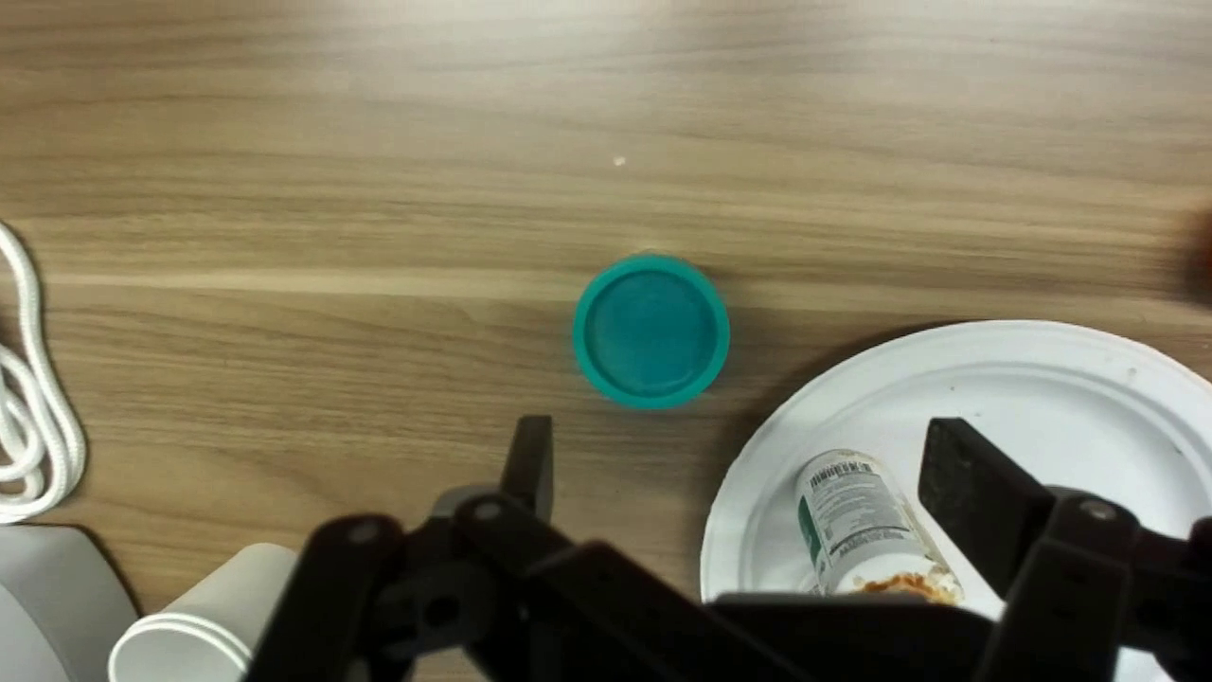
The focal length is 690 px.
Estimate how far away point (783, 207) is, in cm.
26.1
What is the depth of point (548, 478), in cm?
14.2
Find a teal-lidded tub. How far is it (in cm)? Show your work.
Pixel: (650, 332)
Edge pixels: (572, 332), (729, 332)
Size in the image = 729 - 572 = 157 px
Actual size ≈ 5.0 cm
Depth = focal length * actual size / size in the image = 690 * 5.0 / 157 = 22.0 cm
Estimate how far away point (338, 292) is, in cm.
28.9
